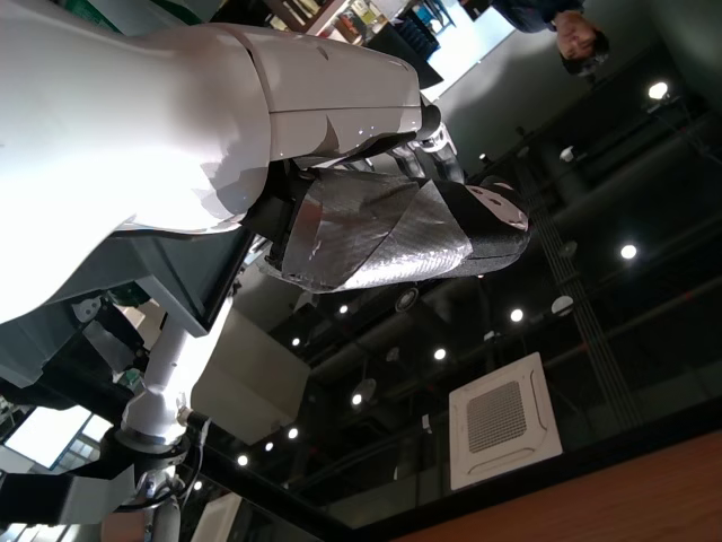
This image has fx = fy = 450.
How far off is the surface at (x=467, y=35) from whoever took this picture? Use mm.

6151 millimetres.

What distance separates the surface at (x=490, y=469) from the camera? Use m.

3.239 metres.

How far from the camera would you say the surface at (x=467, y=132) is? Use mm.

6608 millimetres.

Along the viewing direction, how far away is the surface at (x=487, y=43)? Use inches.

242.3 inches.

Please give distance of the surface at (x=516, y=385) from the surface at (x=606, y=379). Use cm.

81.1 centimetres.

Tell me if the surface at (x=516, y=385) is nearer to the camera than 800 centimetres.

Yes.

